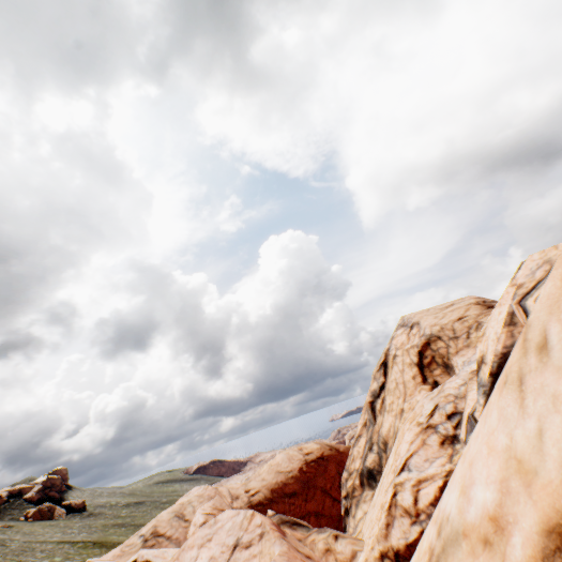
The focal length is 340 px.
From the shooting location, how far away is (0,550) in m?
48.8

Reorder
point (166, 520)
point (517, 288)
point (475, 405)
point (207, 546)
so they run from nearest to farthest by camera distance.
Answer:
point (517, 288) < point (475, 405) < point (207, 546) < point (166, 520)

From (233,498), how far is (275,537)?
14501 mm

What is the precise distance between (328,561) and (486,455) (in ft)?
57.0

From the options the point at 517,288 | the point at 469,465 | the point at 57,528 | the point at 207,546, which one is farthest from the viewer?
the point at 57,528

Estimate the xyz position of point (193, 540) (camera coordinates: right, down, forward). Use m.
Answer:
(-3.98, 11.57, 15.24)

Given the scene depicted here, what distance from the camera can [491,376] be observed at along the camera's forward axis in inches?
340

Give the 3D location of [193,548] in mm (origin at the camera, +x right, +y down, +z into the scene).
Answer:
(-3867, 11625, 14831)

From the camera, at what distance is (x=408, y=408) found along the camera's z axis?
54.9 ft

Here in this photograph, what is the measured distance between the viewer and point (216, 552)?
14.0 m

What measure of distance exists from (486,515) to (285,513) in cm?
2674

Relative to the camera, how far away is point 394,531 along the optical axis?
10.8 m

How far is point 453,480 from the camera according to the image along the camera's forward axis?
1.96 meters

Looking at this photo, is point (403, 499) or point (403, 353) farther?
point (403, 353)

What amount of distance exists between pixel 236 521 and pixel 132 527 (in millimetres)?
79250

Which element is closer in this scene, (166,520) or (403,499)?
(403,499)

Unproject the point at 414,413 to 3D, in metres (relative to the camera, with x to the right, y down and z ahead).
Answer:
(5.51, 5.56, 14.81)

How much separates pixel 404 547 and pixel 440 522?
10919 mm

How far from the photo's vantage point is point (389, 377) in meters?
19.7

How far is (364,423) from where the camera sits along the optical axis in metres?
21.8

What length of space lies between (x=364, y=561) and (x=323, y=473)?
1507 centimetres

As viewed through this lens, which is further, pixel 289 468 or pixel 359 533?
pixel 289 468

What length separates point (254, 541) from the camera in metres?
13.8
